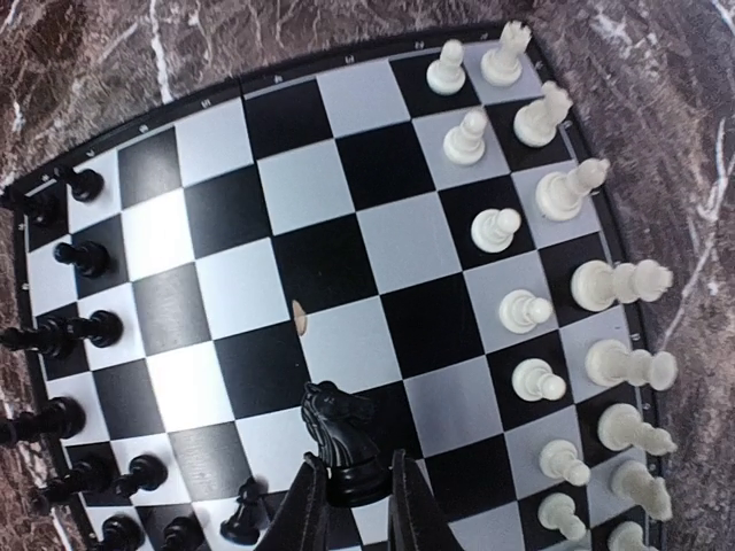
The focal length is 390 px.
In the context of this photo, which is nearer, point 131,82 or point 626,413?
point 626,413

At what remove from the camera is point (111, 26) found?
7.06 inches

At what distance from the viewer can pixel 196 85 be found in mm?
171

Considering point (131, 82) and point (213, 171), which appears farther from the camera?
point (131, 82)

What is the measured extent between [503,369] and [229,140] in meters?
0.140

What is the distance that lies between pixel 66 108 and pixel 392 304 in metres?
0.217

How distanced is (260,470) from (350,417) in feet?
0.233

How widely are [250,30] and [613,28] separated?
0.691ft

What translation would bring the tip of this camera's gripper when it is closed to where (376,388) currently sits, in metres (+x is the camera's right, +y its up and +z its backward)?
(0.006, 0.012, -0.044)

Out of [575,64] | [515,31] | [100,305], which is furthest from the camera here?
[575,64]

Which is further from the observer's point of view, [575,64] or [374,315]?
[575,64]

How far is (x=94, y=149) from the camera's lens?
0.152m

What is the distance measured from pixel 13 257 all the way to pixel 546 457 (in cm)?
26.1

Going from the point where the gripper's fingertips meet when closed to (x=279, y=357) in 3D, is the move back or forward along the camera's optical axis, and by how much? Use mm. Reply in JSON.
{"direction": "forward", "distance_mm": 46}

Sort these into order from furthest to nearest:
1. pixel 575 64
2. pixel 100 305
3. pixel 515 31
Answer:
pixel 575 64
pixel 100 305
pixel 515 31

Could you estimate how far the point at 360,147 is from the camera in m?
0.147

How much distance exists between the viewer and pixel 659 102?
0.163 m

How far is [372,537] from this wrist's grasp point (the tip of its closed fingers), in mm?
61

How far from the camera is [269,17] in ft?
0.571

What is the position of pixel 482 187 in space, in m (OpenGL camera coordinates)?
(0.048, 0.034, -0.143)

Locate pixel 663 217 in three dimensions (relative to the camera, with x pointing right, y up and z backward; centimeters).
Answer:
(15.5, 3.0, -15.7)

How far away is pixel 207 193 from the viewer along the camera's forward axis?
14.7 cm

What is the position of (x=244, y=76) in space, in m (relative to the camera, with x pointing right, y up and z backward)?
(-0.050, 0.088, -0.153)

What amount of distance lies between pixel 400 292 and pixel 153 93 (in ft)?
0.529

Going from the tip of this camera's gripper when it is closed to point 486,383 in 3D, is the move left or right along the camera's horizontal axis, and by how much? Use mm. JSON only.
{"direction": "right", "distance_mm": 47}

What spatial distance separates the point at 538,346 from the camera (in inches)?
5.36

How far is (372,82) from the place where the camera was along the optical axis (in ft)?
0.492
